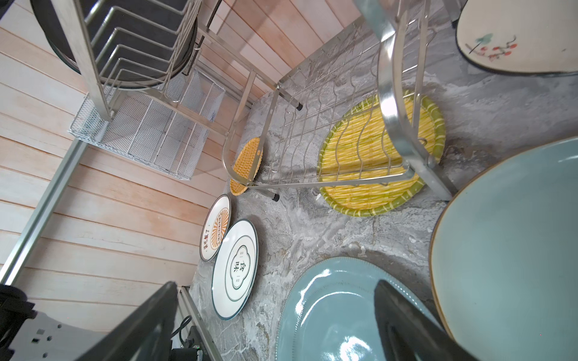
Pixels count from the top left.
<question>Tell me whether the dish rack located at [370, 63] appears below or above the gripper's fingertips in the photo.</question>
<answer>Above</answer>
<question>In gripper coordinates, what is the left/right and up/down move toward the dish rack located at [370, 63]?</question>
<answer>Right 0.183 meters, up 0.096 meters</answer>
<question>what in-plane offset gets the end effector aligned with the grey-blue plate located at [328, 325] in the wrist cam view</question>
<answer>Right 0.070 meters, down 0.183 meters</answer>
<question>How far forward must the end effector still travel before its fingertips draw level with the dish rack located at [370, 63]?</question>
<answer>Approximately 0.361 meters</answer>
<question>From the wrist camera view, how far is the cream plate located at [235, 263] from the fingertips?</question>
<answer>Approximately 0.427 meters</answer>
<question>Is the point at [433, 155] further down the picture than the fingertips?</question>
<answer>No</answer>
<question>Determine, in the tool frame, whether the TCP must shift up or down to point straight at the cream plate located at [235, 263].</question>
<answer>Down</answer>
